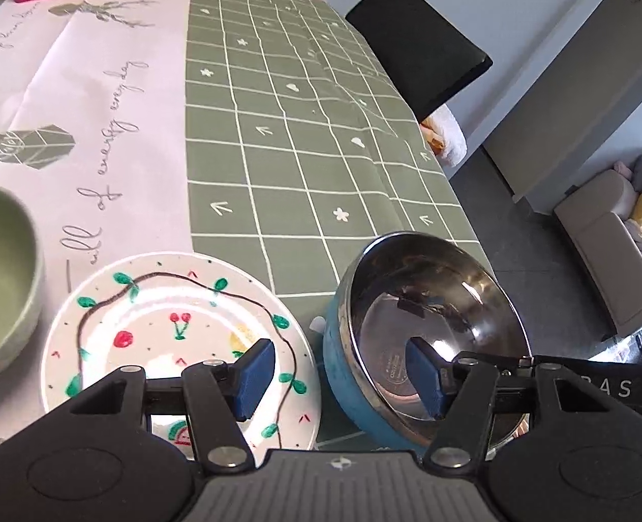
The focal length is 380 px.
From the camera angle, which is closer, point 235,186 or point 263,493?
point 263,493

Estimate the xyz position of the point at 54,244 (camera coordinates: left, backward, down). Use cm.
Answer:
(16.3, -19.0, -0.9)

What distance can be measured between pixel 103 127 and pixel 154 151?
52 mm

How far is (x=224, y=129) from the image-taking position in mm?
314

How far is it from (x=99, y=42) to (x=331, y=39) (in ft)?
1.222

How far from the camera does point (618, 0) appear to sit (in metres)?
1.372

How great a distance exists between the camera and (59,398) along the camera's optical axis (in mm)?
142

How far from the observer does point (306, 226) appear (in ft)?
0.950

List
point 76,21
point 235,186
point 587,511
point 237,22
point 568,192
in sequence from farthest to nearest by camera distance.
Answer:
1. point 568,192
2. point 237,22
3. point 76,21
4. point 235,186
5. point 587,511

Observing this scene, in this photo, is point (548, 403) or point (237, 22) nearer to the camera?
point (548, 403)

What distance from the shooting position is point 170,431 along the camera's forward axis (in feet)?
0.534

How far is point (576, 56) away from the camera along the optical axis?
1756 millimetres

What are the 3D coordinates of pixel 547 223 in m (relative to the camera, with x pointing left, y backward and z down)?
(-1.587, -2.315, -0.263)

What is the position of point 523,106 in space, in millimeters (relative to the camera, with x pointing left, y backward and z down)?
(-1386, -2192, -1067)

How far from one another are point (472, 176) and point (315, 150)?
2107 mm

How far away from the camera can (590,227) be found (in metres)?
1.978

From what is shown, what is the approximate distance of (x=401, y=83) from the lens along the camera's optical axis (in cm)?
54.1

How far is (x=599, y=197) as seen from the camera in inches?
75.94

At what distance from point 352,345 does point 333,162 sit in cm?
22.9

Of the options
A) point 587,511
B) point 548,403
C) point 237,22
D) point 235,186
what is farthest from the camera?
point 237,22

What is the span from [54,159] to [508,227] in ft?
7.276

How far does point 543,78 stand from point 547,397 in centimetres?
272.4

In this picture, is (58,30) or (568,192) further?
(568,192)
